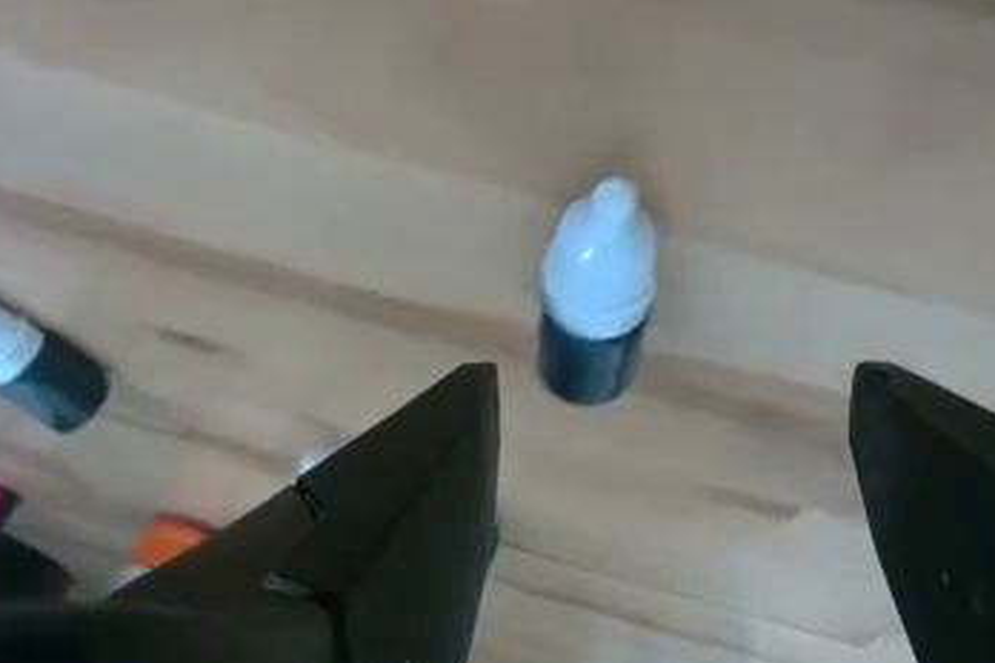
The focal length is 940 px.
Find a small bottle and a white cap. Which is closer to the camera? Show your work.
Small bottle: at (24, 358), depth ≈ 23.7 cm
White cap: at (601, 247), depth ≈ 13.6 cm
Comparison: 13.6 < 23.7
Answer: white cap
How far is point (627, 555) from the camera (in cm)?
27.2
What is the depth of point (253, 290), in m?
0.200
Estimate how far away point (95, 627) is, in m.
0.035
